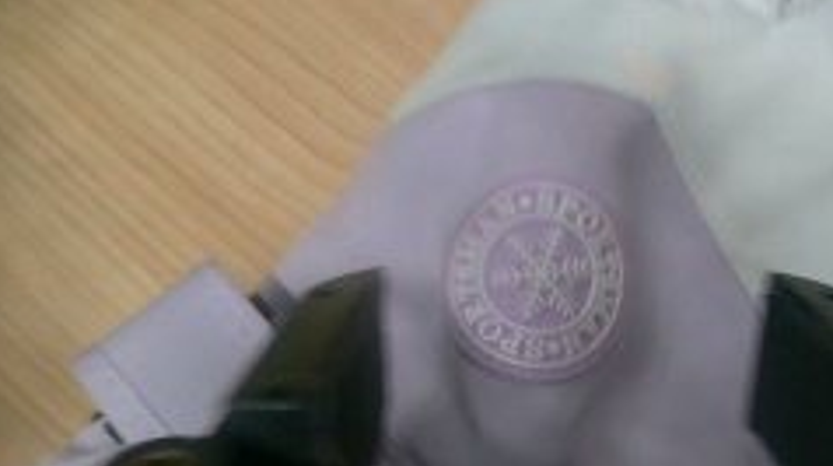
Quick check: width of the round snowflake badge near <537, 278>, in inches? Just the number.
1.0
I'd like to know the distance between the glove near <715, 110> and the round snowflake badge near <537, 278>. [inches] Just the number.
1.7
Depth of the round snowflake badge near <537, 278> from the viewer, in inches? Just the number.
4.3
